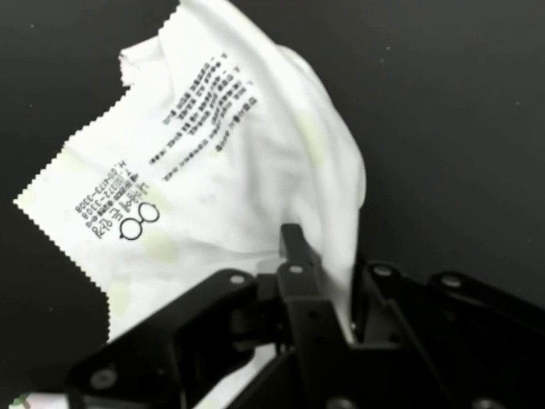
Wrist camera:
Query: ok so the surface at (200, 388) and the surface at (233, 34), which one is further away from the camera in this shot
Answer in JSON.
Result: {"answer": "surface at (233, 34)"}
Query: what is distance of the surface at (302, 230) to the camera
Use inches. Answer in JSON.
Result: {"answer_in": 6.4}
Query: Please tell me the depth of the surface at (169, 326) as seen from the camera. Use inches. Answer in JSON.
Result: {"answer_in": 3.8}
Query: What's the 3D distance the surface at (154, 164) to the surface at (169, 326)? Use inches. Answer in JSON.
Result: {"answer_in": 3.8}
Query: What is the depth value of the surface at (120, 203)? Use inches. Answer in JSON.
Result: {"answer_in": 7.1}
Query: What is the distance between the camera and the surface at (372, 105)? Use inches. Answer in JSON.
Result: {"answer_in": 6.9}
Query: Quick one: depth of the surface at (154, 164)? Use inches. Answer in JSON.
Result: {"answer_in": 7.0}
